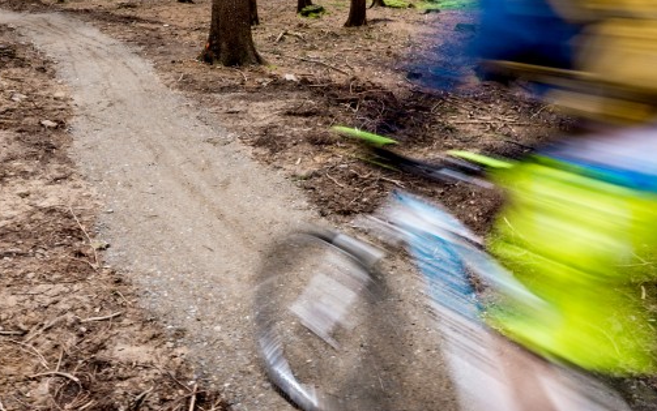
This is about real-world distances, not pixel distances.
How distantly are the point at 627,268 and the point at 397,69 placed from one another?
8.90 metres

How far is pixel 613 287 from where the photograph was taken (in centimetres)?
284

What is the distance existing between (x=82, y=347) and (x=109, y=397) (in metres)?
0.54

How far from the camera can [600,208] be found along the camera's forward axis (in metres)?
2.66

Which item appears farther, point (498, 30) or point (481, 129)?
point (481, 129)

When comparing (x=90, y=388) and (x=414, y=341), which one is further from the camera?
(x=414, y=341)

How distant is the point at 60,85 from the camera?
915 cm

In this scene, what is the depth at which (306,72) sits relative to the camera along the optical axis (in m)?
10.8

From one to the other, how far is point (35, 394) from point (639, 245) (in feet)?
11.7

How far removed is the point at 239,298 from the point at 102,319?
3.58 feet

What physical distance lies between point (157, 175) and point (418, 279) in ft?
11.5

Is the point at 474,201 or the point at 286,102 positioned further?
the point at 286,102

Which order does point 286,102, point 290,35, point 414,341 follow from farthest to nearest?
point 290,35 > point 286,102 > point 414,341

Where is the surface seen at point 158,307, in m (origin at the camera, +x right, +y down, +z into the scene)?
(-1.41, 0.82, 4.01)

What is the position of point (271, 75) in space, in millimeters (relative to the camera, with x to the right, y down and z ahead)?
(-1273, -2736, 10385)

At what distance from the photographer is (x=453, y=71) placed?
430 centimetres

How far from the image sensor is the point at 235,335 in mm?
3800

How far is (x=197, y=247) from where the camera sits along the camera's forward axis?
4.83 m

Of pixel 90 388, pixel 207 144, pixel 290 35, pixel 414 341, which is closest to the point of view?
pixel 90 388

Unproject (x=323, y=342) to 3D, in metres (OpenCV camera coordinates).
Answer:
(-0.07, 0.99, 3.73)

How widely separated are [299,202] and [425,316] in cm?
211

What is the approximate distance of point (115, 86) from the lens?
9.32 m

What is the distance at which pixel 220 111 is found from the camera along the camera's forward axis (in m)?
8.38
